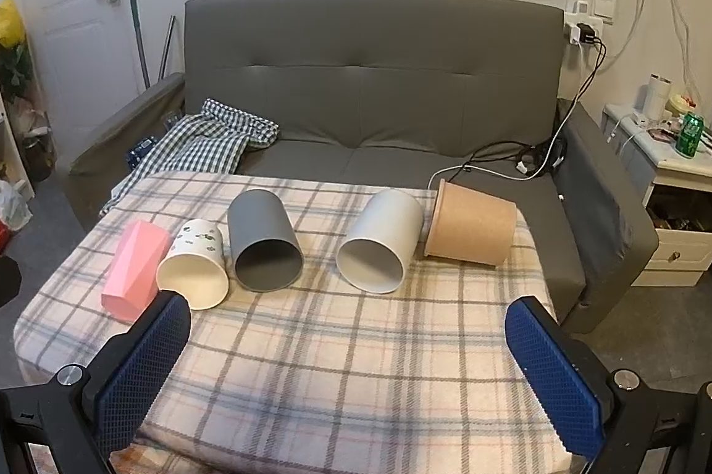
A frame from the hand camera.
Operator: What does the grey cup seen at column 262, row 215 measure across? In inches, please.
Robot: 2.6 in
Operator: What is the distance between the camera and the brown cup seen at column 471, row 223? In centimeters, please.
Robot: 37.1 cm
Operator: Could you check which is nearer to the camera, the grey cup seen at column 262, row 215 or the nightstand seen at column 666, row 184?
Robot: the grey cup
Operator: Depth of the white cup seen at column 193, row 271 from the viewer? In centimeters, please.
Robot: 34.6 cm
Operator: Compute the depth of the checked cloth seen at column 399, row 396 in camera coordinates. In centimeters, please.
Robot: 27.7 cm
